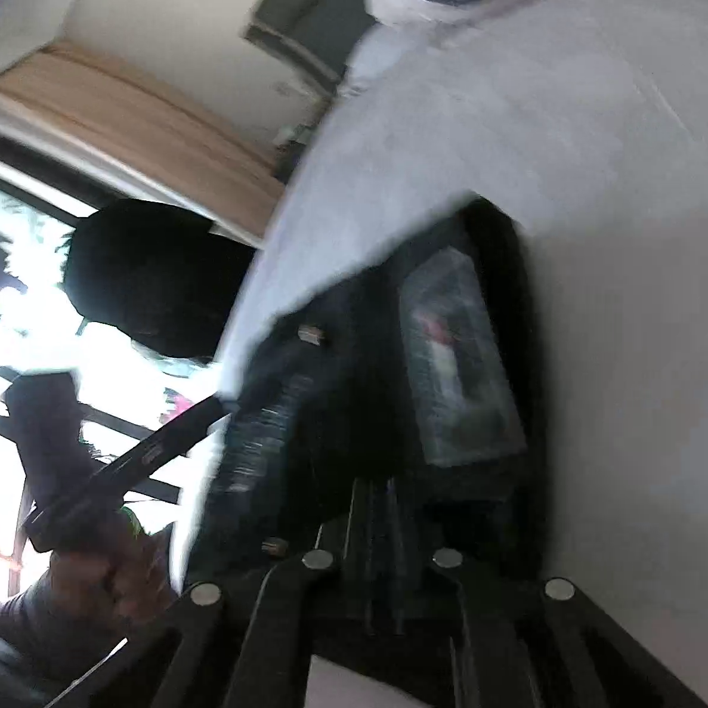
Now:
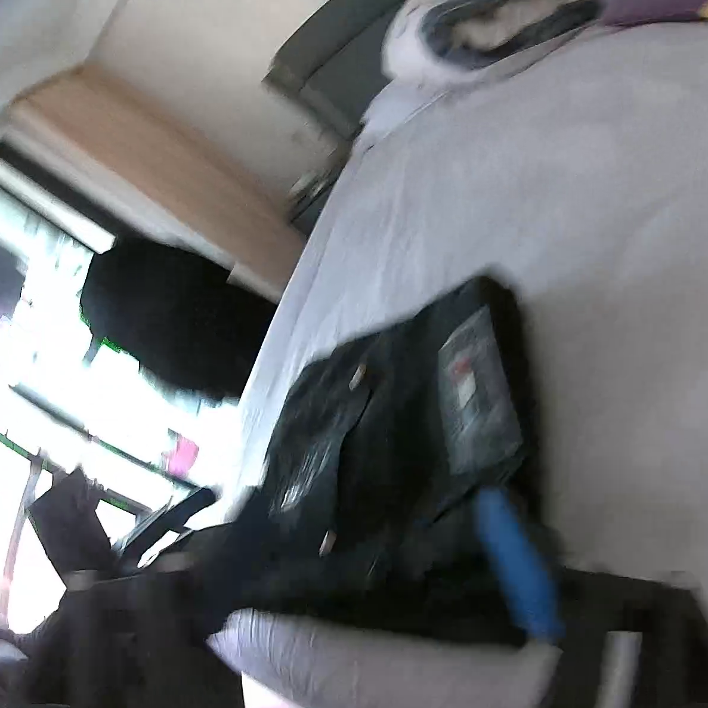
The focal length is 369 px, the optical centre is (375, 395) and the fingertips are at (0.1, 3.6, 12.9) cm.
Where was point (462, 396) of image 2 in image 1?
[435, 357]
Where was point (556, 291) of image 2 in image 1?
[560, 227]
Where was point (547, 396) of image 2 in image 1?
[549, 363]
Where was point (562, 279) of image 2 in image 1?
[568, 220]
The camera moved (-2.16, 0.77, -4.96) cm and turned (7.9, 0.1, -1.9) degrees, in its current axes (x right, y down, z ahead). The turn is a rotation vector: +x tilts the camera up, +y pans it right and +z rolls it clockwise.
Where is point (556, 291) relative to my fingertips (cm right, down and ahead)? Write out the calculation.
In image 1: (560, 227)
Lens distortion: too large to triangulate
Depth by eye: about 25.2 cm
Right of the camera: about 14.0 cm
Down from the camera: about -8.0 cm
Offset = (right, down, depth) - fingertips = (14.0, -8.0, 25.2) - (0.1, 3.6, 12.9) = (13.9, -11.6, 12.3) cm
If I closed now, would that point be between the fingertips? no
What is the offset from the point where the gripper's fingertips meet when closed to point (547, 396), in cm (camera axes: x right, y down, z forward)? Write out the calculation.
In image 1: (549, 363)
Lens distortion: too large to triangulate
Depth by eye: about 21.7 cm
Right of the camera: about 10.9 cm
Down from the camera: about 0.0 cm
Offset = (right, down, depth) - fingertips = (10.9, 0.0, 21.7) - (0.1, 3.6, 12.9) = (10.8, -3.6, 8.8) cm
If I closed now, would that point be between the fingertips? no
